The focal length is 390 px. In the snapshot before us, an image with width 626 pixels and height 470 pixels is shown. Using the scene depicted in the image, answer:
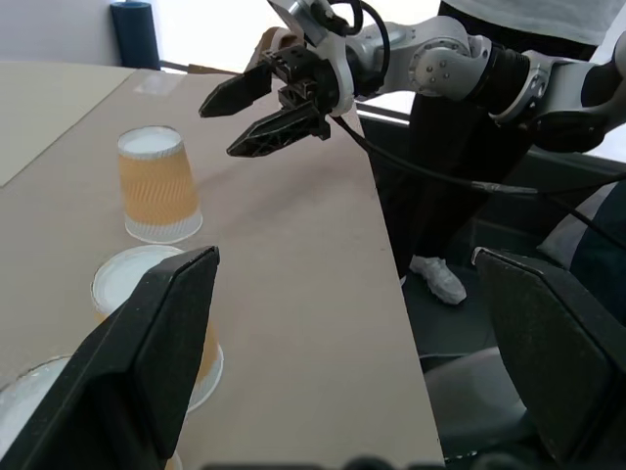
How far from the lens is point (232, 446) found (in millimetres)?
217

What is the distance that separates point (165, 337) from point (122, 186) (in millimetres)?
289

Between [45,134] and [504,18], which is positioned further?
[504,18]

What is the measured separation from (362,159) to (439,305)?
902 millimetres

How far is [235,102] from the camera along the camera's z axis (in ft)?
1.224

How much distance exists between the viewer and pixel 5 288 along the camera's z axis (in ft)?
0.946

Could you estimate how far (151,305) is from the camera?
0.069 meters

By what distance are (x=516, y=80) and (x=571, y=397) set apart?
371 millimetres

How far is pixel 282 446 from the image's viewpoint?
21.9cm

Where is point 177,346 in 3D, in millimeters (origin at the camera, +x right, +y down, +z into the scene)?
(-26, 21, 73)

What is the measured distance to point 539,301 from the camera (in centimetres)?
7.6

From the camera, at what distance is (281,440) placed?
0.726 feet

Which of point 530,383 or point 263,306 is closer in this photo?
point 530,383

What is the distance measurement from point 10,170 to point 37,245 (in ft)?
0.479

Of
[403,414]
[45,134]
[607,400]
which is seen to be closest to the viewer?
[607,400]

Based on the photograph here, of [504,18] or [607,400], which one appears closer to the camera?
[607,400]

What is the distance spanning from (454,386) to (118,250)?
0.370m

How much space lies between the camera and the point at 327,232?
14.70 inches

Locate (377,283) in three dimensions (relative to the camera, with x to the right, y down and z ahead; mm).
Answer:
(54, 39, 326)

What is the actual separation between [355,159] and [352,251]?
17.8 cm

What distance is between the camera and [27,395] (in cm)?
14.5

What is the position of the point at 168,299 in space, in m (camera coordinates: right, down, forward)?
(-0.027, 0.012, 0.071)

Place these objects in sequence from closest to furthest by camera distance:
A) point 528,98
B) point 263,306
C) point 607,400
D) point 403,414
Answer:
point 607,400
point 403,414
point 263,306
point 528,98
